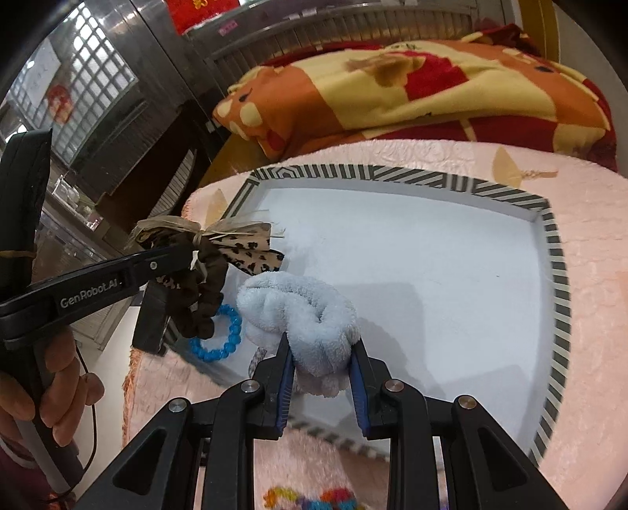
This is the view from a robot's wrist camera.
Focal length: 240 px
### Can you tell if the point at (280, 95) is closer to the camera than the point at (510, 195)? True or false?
false

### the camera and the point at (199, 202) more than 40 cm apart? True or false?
false

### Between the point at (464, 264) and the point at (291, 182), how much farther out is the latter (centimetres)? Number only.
9.4

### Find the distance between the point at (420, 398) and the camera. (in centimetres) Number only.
6.9

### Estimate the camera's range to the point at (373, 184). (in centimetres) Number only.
22.8

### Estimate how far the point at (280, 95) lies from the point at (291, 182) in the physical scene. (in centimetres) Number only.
11.1

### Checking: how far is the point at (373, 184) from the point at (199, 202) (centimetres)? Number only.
24.8

